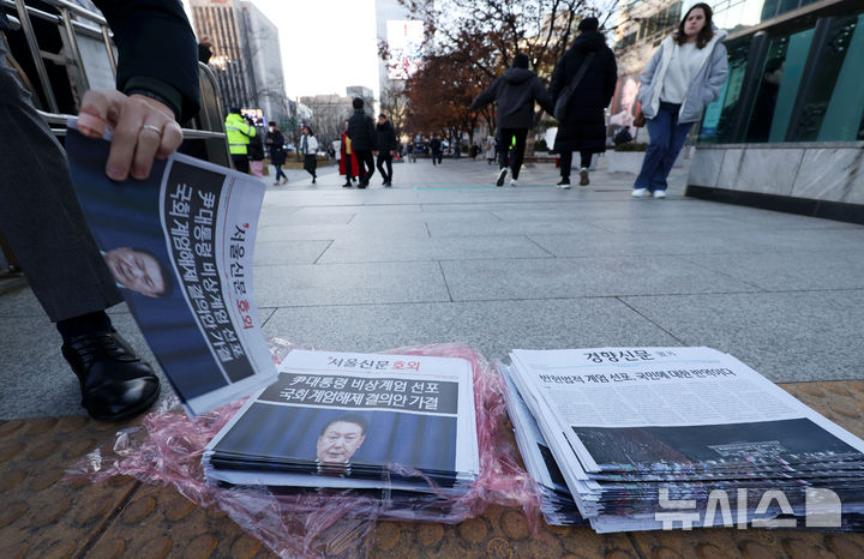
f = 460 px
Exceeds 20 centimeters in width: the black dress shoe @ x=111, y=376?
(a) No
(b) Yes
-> a
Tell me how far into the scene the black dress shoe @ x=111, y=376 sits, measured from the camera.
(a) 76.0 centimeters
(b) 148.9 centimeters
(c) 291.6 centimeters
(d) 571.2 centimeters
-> a
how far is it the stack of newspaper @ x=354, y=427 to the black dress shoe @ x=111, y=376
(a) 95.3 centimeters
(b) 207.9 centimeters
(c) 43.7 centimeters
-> c
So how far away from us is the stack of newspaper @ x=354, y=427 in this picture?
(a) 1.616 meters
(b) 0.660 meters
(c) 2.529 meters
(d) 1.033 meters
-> b
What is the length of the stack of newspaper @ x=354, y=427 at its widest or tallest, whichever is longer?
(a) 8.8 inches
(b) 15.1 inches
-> b
